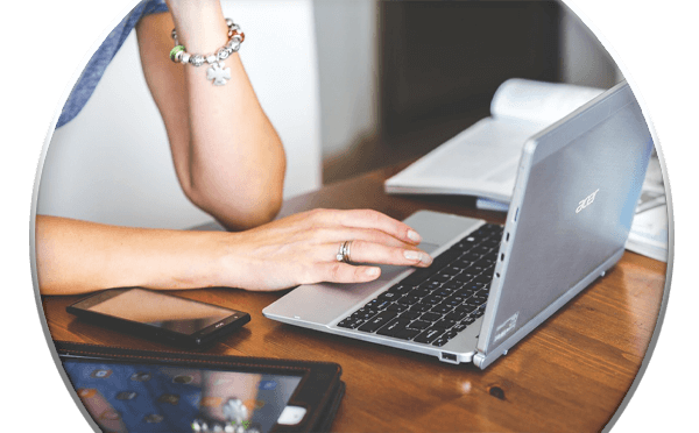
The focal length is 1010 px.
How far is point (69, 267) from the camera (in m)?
0.743
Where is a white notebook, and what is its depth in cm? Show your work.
Pixel: (492, 143)
Edge pixels: (389, 192), (592, 87)
Apparent size = sqrt((592 - 389)**2 + (192 - 87)**2) = 229 px
Actual size ~ 22.6 cm
Depth = focal length * actual size / apparent size = 1010 * 22.6 / 229 = 99.7 cm
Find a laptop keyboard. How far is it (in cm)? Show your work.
Pixel: (436, 293)
Edge pixels: (360, 331), (501, 238)
Apparent size = sqrt((501 - 360)**2 + (331 - 238)**2) = 169 px
Actual size ~ 11.9 cm
Depth = focal length * actual size / apparent size = 1010 * 11.9 / 169 = 71.1 cm
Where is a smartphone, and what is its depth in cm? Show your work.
Pixel: (160, 316)
Edge pixels: (69, 306), (246, 323)
Apparent size = sqrt((246 - 69)**2 + (323 - 306)**2) = 178 px
Actual size ~ 12.3 cm
Depth = focal length * actual size / apparent size = 1010 * 12.3 / 178 = 69.8 cm
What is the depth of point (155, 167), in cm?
104.9
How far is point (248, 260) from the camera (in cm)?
76.7
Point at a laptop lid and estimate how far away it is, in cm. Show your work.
Pixel: (565, 214)
Edge pixels: (484, 366), (630, 91)
Apparent size = sqrt((630 - 484)**2 + (366 - 91)**2) = 311 px
Actual size ~ 20.1 cm
Depth = focal length * actual size / apparent size = 1010 * 20.1 / 311 = 65.3 cm
